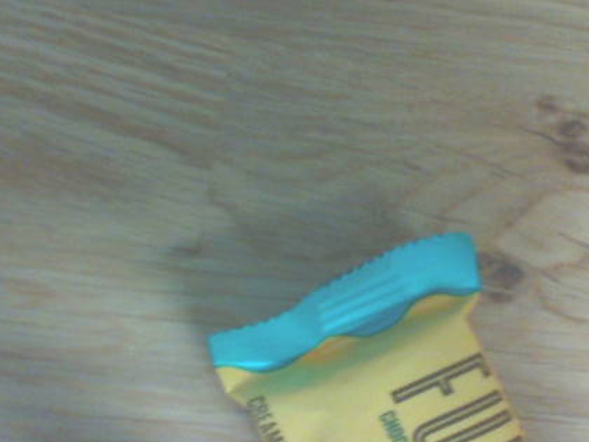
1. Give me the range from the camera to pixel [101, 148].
7.3 inches.
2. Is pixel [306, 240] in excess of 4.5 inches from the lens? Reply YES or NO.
YES.
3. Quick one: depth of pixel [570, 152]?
7.7 inches.
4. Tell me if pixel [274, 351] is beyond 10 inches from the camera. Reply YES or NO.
NO.
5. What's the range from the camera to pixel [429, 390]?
6.3 inches.
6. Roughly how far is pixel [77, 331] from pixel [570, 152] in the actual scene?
4.6 inches.
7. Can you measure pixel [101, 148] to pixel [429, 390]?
3.4 inches.
